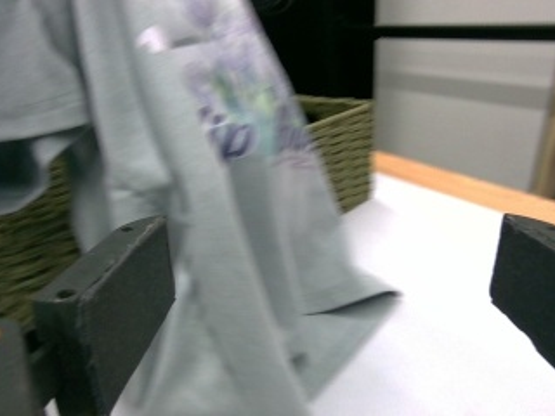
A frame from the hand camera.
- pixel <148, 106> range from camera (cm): 18.7
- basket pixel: <340, 148>
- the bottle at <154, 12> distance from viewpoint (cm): not found
